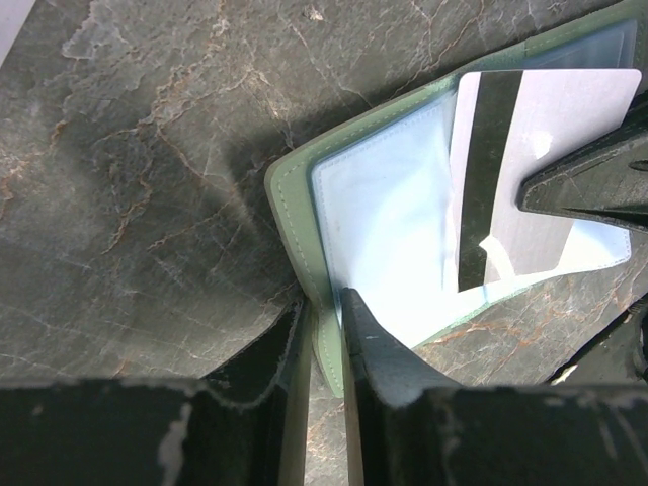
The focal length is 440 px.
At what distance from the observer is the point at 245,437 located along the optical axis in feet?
0.149

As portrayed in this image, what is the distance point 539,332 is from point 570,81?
0.444 ft

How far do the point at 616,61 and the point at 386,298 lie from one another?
0.404 feet

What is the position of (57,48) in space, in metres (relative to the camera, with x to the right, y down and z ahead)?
(-0.059, -0.043, 0.097)

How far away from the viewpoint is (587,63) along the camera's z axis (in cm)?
15.5

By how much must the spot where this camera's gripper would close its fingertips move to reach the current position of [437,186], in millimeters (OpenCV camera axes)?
(39, -38, 1)

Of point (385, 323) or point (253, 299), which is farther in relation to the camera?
point (385, 323)

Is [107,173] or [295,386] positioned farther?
[107,173]

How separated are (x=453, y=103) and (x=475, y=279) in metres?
0.075

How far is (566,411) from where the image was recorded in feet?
0.104

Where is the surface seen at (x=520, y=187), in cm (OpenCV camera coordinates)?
(7.2, -2.0, 15.8)

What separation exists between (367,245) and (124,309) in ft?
0.254

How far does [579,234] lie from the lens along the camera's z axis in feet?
0.588

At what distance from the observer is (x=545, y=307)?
0.700ft

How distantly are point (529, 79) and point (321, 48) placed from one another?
0.210ft

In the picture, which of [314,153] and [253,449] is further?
[314,153]

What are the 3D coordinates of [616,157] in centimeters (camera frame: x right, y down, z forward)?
(9.3, -2.7, 13.7)

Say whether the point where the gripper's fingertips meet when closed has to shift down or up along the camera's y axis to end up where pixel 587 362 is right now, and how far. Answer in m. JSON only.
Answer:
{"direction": "down", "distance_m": 0.052}

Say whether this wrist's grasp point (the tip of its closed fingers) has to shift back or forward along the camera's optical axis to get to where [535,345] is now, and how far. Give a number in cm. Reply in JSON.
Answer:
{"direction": "forward", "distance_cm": 7.4}

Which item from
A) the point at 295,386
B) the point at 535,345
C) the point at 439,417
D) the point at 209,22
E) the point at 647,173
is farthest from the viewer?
the point at 535,345

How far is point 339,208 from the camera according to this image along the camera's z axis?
0.446ft

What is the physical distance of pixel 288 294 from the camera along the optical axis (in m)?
0.149

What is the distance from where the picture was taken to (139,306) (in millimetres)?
129

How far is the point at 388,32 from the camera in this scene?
126mm

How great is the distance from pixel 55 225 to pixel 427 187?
0.111 meters

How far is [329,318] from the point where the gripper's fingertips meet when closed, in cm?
0.9

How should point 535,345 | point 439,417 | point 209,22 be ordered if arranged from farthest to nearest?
point 535,345 → point 209,22 → point 439,417
